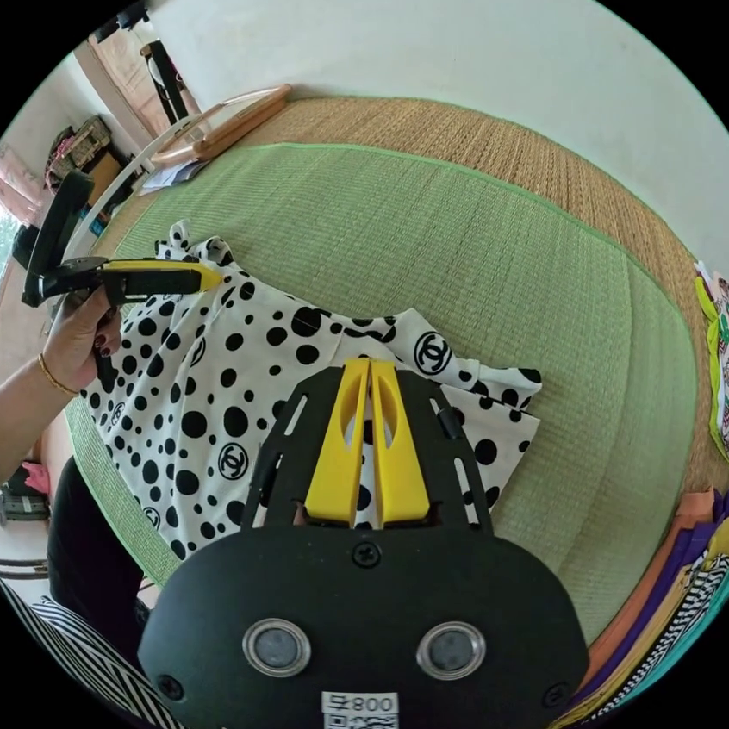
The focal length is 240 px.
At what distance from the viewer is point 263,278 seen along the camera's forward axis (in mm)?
265

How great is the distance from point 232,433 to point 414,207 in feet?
1.089

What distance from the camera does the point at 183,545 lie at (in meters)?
0.178

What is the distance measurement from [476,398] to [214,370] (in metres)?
0.250

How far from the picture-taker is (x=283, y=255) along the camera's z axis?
10.66 inches

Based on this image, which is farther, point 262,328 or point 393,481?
point 262,328

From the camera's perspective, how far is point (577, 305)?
0.205 metres

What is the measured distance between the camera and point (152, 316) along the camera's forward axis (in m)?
0.262

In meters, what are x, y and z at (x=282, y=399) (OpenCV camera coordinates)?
(-0.072, 0.030, 0.202)

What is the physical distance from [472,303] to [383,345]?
10.4 cm

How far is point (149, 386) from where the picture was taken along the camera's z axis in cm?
23.7

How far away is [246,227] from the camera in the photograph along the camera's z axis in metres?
0.298

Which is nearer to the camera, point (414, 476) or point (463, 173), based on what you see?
point (414, 476)

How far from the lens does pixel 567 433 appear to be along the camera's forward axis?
0.176m

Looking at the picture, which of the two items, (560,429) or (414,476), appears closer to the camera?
(414,476)

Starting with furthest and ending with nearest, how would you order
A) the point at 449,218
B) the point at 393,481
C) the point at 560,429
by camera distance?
1. the point at 449,218
2. the point at 560,429
3. the point at 393,481

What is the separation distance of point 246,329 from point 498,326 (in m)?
0.257

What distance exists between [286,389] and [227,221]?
0.309 m

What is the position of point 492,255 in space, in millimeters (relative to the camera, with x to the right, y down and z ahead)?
(144, -123, 234)

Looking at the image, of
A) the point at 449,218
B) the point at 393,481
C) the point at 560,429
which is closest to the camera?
the point at 393,481

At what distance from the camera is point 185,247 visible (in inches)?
10.96

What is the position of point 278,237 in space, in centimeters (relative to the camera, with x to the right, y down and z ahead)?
(-11.2, -16.7, 28.1)

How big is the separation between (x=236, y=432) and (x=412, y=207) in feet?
1.070
